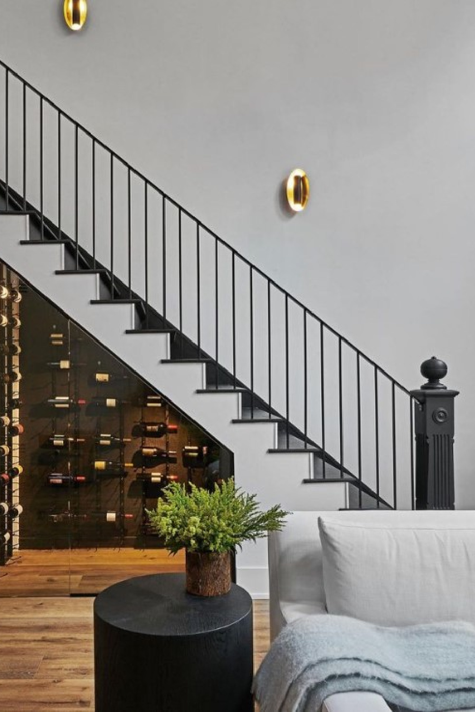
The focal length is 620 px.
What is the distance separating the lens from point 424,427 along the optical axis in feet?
12.1

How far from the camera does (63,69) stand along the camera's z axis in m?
4.94

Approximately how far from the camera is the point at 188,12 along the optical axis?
4945 mm

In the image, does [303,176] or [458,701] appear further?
[303,176]

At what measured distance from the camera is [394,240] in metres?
5.08

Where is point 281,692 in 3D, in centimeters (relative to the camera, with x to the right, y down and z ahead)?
(12, 89, 165)

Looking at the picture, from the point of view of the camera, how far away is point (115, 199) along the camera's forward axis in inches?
196

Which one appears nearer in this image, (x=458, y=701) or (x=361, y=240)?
(x=458, y=701)

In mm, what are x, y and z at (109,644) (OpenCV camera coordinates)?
(-370, 835, 1803)

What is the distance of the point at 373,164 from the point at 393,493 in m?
2.64

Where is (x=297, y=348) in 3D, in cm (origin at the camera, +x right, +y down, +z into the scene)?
(49, -6, 504)

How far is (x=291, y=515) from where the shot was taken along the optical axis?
228 cm

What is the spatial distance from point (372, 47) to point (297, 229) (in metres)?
1.59

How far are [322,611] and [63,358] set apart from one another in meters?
2.39

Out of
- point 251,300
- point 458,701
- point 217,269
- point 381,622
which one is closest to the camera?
point 458,701

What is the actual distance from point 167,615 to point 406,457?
3.61 m

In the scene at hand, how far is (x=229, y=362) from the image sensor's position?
196 inches

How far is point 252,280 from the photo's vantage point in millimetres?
4984

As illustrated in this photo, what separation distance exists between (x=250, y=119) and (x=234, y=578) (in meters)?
3.48

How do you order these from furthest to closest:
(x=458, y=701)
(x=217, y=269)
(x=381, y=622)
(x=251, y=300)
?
(x=217, y=269), (x=251, y=300), (x=381, y=622), (x=458, y=701)

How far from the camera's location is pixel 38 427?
3826mm

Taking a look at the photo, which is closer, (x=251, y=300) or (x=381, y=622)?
(x=381, y=622)

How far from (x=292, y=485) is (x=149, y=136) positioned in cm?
299
